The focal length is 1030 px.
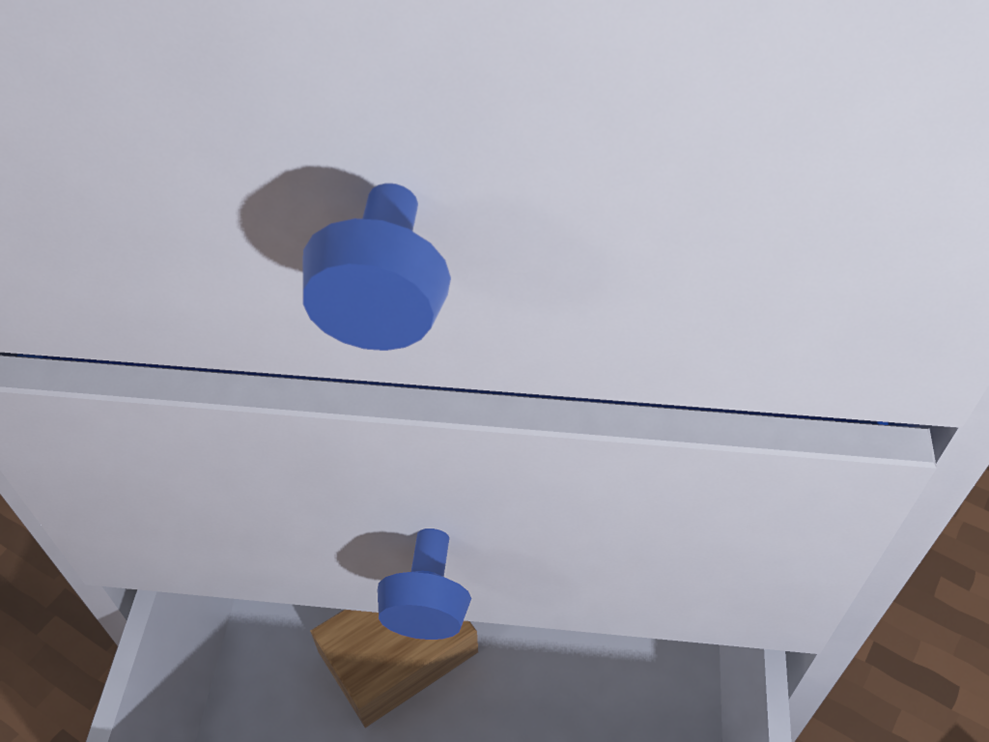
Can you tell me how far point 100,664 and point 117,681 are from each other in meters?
0.14

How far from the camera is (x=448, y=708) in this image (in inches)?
18.92

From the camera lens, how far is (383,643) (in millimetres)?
471

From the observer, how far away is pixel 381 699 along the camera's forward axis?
0.46m

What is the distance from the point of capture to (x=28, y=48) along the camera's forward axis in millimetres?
182

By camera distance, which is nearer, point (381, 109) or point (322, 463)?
point (381, 109)

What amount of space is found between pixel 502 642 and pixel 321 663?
0.288ft

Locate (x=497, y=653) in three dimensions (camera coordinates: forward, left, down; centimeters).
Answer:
(49.6, -0.2, 13.6)

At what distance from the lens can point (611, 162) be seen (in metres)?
0.19

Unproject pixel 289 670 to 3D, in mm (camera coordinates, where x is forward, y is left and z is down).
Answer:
(492, 98, 143)

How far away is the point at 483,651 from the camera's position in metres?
0.50

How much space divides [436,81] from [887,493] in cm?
16.5

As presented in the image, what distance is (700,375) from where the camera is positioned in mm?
237

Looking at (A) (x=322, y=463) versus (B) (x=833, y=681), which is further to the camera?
(B) (x=833, y=681)

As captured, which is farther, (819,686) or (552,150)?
(819,686)

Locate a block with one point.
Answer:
[385, 660]

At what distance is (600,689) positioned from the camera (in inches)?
19.11

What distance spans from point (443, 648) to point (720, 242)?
0.32 meters
